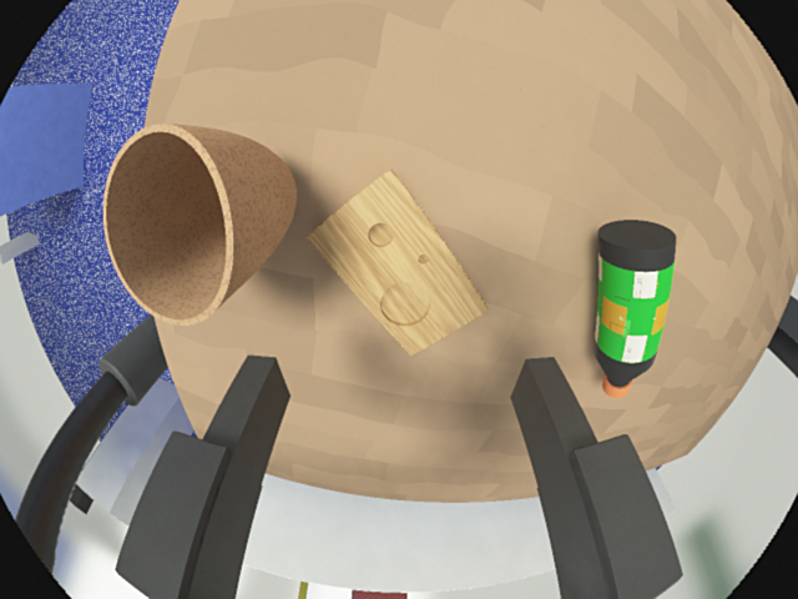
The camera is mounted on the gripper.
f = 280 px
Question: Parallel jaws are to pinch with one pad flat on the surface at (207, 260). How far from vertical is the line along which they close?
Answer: Approximately 82°

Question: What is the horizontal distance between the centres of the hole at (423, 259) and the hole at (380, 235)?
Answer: Approximately 0.029 meters

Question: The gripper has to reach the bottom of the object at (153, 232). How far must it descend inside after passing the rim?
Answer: Approximately 0.090 meters

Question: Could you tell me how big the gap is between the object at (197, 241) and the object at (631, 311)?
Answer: Approximately 0.187 meters

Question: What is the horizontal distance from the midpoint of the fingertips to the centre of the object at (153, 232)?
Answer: Approximately 0.116 meters

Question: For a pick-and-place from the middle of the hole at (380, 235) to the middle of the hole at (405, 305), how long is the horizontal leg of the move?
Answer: Approximately 0.048 meters

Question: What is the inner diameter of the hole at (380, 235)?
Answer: Approximately 0.015 meters

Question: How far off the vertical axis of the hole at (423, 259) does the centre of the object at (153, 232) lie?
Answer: Approximately 0.116 meters

